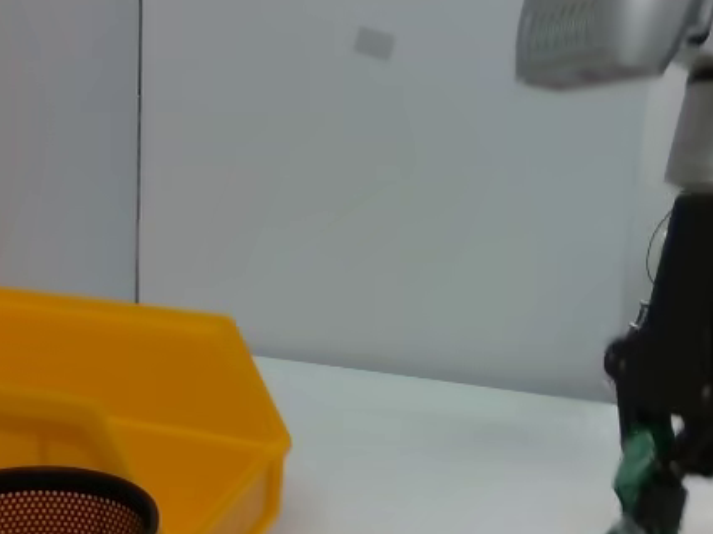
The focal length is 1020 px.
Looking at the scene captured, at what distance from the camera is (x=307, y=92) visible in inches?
32.55

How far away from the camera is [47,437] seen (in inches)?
15.33

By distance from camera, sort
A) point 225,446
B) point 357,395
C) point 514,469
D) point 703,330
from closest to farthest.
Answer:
point 703,330
point 225,446
point 514,469
point 357,395

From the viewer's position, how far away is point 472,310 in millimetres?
841

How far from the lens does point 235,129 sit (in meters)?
0.84

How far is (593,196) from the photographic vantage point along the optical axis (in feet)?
2.63

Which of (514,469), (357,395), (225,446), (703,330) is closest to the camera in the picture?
(703,330)

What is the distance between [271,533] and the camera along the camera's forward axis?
553 mm

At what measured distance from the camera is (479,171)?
81.5cm

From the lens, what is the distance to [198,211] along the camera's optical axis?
86.7cm

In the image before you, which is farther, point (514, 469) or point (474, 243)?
point (474, 243)

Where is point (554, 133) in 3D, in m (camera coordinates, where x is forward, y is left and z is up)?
(0.798, -0.152, 0.103)

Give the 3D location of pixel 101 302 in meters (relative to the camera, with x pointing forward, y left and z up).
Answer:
(0.523, 0.133, -0.018)

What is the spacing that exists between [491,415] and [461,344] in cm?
10.0

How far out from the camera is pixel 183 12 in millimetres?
830

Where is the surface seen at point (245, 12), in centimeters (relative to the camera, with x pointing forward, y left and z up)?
(82.1, 9.0, 20.7)

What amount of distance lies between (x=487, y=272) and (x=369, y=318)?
10.6 cm

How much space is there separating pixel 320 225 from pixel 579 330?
0.735 feet

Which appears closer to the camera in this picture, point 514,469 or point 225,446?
point 225,446

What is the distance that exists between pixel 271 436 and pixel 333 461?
0.504 ft

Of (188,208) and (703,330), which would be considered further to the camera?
(188,208)

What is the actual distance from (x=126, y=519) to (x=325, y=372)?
1.626 feet
